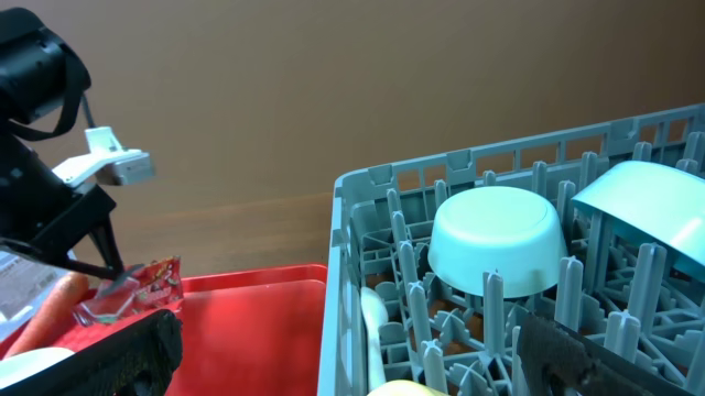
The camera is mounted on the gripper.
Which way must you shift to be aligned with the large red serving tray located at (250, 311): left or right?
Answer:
Left, as far as I can tell.
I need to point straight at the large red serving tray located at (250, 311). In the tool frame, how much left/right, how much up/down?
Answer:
Go 11.0 cm left and 20.8 cm down.
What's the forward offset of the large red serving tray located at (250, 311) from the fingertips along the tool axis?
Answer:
23.3 cm.
